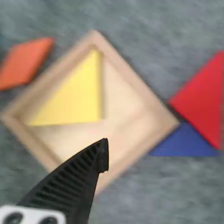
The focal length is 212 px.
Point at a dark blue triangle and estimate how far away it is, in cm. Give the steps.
Location: (183, 142)
Endpoints: (183, 156), (183, 122)
Apparent size = 156 - 122 = 34 px
Actual size ≈ 3.3 cm
Depth = focal length · actual size / apparent size = 212 · 3.3 / 34 = 20.6 cm
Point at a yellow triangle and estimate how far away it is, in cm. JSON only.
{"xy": [76, 95], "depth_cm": 21.8}
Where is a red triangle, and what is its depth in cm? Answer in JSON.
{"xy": [202, 100], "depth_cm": 20.7}
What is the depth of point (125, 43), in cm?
21.6
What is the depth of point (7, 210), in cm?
7.1
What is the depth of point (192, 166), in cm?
21.8
